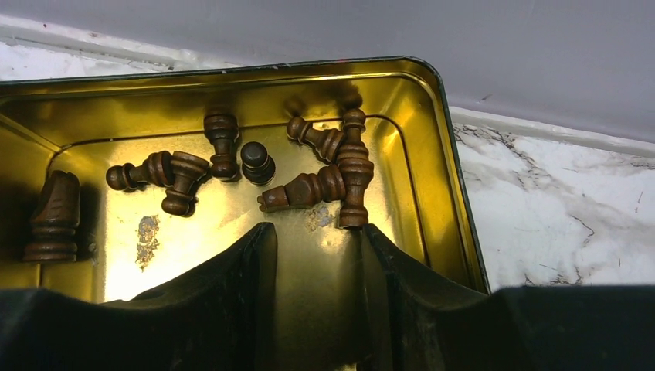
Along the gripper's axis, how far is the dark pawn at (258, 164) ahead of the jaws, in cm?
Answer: 2.1 cm
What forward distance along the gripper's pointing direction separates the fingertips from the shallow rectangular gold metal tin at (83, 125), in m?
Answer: 0.031 m
